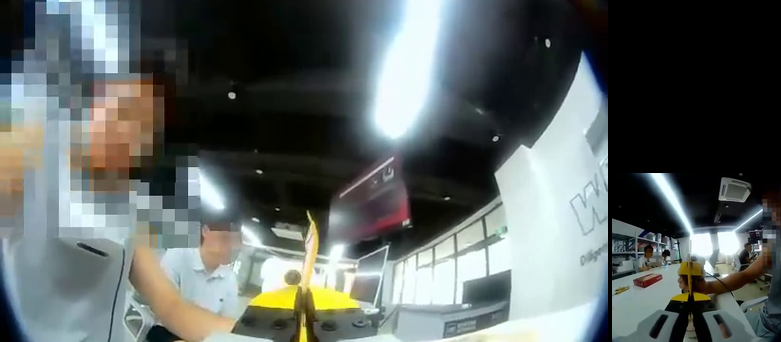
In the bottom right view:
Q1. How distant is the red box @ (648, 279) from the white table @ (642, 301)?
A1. 0.25 metres

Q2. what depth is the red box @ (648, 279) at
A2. 0.46 metres

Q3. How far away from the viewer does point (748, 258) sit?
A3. 1.75 metres

